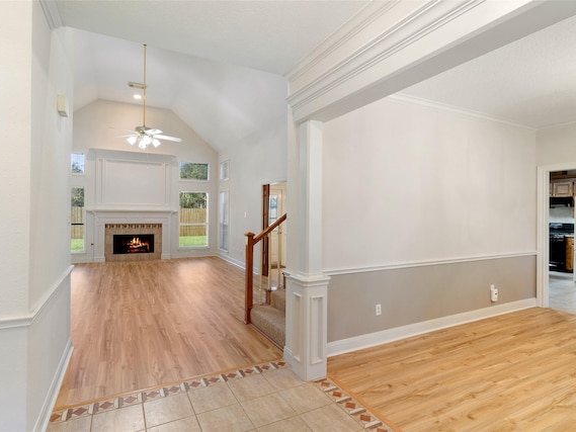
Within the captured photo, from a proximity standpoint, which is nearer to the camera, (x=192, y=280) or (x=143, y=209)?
(x=192, y=280)

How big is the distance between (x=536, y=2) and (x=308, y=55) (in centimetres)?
153

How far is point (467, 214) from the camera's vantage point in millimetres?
3963

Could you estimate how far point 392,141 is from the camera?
3.36 m

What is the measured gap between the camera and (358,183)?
123 inches

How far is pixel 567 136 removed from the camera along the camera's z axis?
14.5 feet

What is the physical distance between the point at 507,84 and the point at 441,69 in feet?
6.88

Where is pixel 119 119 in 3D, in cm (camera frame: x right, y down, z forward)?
(-448, -256, 789)

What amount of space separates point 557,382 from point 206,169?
8.52 m

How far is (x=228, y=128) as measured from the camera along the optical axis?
7.40 meters

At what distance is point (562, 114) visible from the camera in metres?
4.07

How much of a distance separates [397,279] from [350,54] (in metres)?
2.38

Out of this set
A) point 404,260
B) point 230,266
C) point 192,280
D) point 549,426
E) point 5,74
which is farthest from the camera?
point 230,266

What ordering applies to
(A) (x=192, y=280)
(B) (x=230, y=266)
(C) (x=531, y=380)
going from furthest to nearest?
(B) (x=230, y=266)
(A) (x=192, y=280)
(C) (x=531, y=380)

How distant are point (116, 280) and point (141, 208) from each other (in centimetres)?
287

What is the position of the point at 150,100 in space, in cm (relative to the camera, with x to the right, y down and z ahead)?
(-358, -300, 773)

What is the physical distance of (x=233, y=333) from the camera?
11.4ft

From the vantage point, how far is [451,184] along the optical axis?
12.5ft

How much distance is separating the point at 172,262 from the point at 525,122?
25.5ft

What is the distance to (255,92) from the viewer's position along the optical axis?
5302mm

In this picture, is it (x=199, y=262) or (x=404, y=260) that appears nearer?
(x=404, y=260)

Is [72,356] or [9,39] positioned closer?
[9,39]

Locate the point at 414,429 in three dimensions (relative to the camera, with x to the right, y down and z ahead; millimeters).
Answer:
(819, 1389, 2005)
